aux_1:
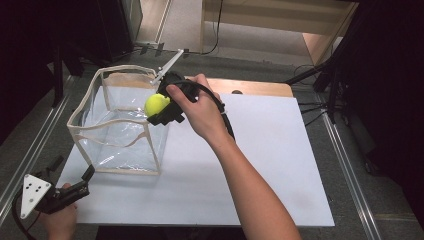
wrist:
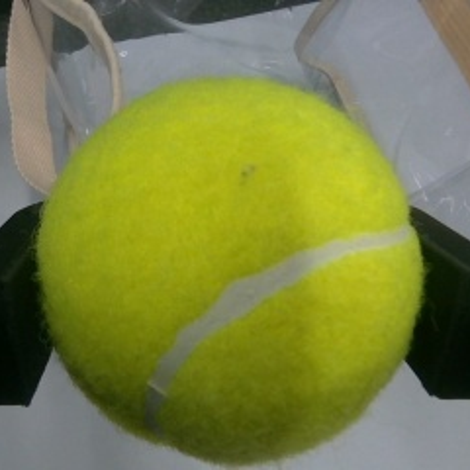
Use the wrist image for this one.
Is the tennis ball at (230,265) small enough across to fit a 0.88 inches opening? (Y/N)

N.

